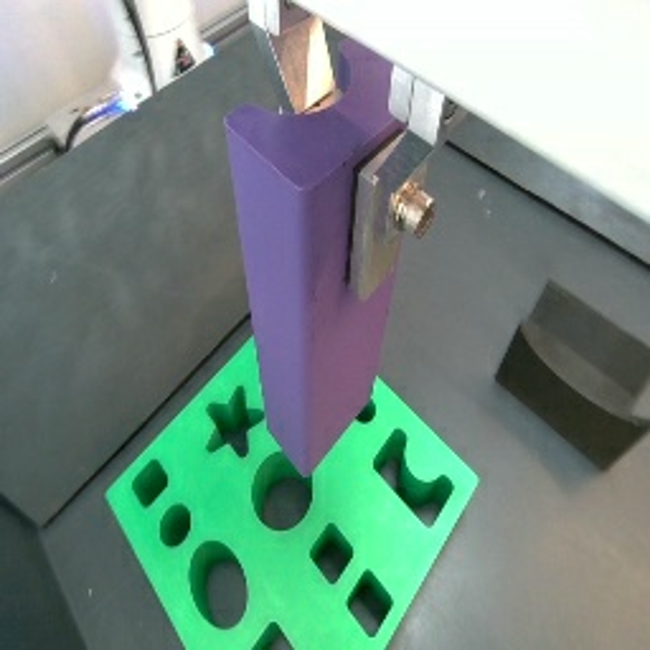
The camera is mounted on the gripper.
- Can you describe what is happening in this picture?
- A gripper holds a long purple block with a curved notch above a green shape-sorting board, with a dark block lying to the right on a grey surface.
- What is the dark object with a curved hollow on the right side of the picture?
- A dark block with a concave side
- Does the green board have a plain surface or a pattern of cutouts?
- It has cutouts in various shapes, including a star, ovals and rounded squares.
- Work out how far the surface at (537, 491) is from the camera's viewpoint. Answer in centimeters.
- about 38.0 cm
